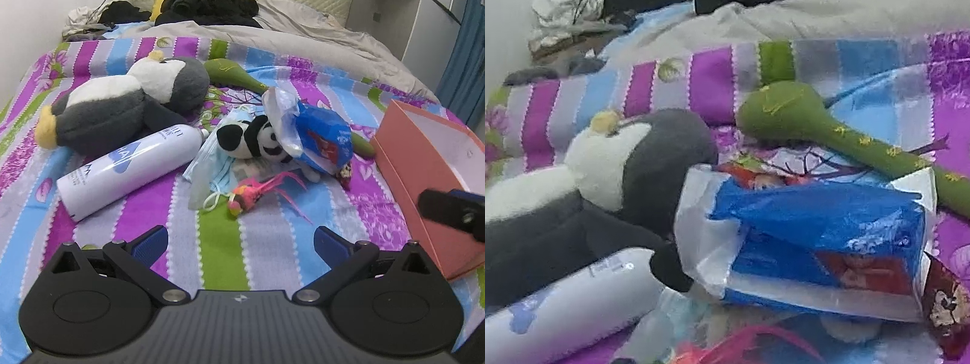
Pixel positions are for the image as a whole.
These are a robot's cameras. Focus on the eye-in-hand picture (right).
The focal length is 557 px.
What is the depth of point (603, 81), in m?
0.77
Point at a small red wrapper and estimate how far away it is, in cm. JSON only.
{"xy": [950, 308], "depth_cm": 33.3}
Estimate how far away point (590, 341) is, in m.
0.42
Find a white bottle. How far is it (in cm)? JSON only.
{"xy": [553, 323], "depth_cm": 39.9}
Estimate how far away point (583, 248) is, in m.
0.48
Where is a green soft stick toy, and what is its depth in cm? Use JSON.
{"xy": [875, 151], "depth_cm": 50.3}
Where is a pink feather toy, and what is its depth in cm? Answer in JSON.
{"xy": [725, 360], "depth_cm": 33.7}
